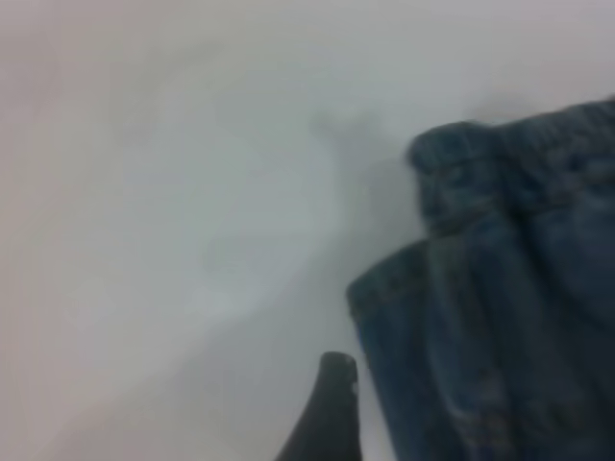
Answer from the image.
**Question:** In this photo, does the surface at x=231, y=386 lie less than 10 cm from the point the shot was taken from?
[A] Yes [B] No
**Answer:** [B]

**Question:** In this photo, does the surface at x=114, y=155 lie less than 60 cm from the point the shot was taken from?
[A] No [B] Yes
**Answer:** [B]

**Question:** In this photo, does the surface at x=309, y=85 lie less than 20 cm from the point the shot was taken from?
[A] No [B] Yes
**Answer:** [A]

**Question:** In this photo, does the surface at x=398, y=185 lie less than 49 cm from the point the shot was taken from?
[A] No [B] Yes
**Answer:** [B]

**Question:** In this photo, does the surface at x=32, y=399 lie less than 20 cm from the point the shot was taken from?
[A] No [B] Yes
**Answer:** [A]

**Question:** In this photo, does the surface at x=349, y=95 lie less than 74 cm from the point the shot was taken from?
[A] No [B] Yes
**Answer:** [B]

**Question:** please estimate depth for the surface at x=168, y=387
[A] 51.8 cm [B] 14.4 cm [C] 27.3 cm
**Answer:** [C]

